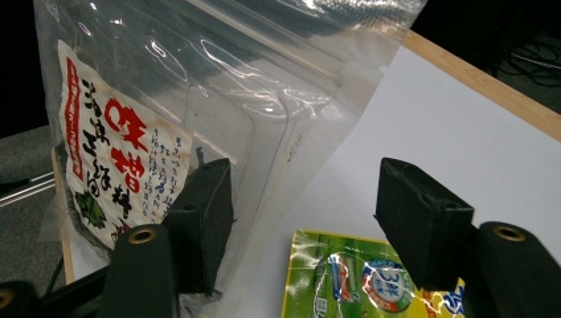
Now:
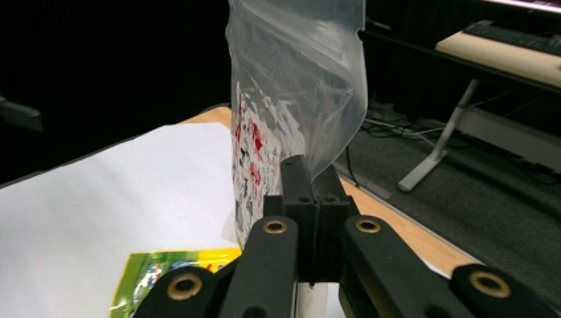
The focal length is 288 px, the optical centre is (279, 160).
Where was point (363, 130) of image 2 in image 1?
[524, 75]
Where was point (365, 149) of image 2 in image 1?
hidden
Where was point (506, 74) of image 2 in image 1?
out of view
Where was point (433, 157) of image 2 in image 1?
out of view
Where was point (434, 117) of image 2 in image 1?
out of view
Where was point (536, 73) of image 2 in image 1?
out of view
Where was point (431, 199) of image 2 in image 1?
out of view
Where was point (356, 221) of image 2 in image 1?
on the gripper
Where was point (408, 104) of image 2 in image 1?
out of view
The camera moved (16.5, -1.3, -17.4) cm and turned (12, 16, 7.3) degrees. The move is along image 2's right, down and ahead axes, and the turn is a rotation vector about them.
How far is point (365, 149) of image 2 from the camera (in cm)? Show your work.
Same point in image 1: hidden, so can't triangulate
Estimated depth ≈ 178.6 cm
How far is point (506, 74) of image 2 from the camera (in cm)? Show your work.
Same point in image 1: out of view, so can't triangulate
Estimated depth ≈ 88.5 cm
